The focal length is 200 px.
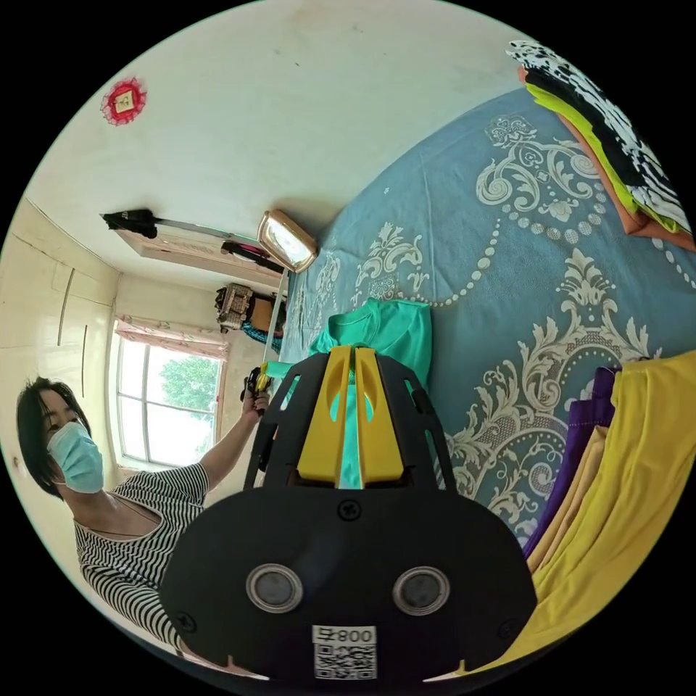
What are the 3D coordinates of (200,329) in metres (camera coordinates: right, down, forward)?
(-3.166, -0.513, 3.578)

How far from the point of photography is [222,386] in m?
3.994

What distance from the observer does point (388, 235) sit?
63.6cm

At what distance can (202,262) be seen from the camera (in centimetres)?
238.9

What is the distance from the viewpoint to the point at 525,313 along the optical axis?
253mm

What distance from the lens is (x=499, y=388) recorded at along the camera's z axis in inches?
11.05

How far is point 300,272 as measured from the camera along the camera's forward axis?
1684mm

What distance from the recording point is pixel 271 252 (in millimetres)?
1587

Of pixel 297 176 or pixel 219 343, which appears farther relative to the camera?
pixel 219 343

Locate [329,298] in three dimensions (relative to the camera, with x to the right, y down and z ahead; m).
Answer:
(-0.111, -0.284, 1.014)

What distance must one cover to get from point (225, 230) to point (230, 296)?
1779 millimetres

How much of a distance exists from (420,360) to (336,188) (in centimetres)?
107.4

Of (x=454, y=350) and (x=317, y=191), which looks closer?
(x=454, y=350)

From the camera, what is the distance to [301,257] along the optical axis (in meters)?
1.472

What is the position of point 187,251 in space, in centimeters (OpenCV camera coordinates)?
(-225.6, -141.1, 204.7)

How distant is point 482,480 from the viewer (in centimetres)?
26.2

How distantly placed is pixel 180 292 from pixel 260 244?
131.52 inches

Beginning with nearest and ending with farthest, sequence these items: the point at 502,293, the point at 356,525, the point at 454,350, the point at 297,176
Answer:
1. the point at 356,525
2. the point at 502,293
3. the point at 454,350
4. the point at 297,176

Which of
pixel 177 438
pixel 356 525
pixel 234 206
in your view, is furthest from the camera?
pixel 177 438

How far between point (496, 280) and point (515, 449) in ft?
0.959

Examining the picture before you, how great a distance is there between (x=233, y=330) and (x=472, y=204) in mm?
4641

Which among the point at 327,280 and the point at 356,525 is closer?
the point at 356,525

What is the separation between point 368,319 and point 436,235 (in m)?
0.316
